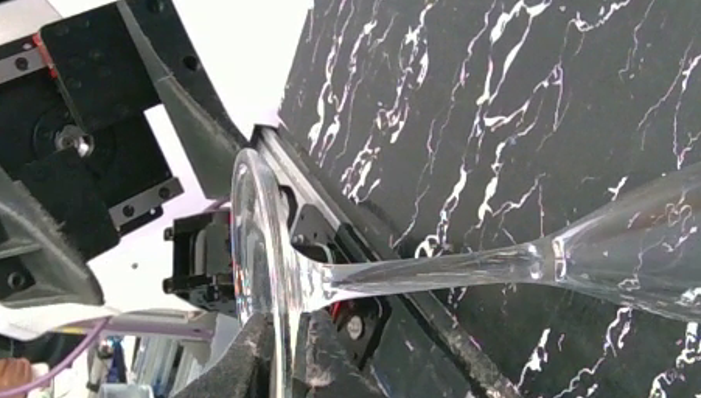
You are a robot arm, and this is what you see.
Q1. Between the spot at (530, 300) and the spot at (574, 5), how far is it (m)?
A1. 0.176 metres.

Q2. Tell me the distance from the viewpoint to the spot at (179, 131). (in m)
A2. 0.307 metres.

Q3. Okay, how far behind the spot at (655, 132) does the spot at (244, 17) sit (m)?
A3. 0.441 metres.

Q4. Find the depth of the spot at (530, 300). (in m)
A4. 0.399 metres.

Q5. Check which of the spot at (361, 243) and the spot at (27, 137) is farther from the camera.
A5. The spot at (361, 243).

